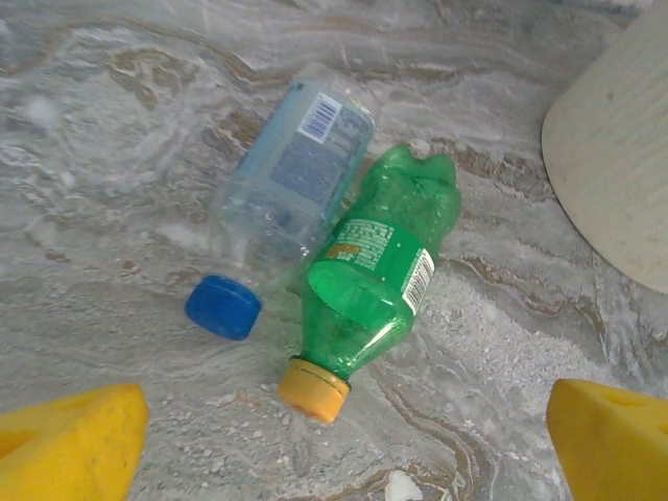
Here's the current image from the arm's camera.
To line the blue cap at (221, 305) up horizontally with the bottle at (367, 281) in the image, which way should it slide, left or right?
1. right 2. left
1.
In the camera image, which way does the gripper travel when it goes straight from the bottle at (367, 281) over to the blue cap at (221, 305): left or right?
1. left 2. right
1.
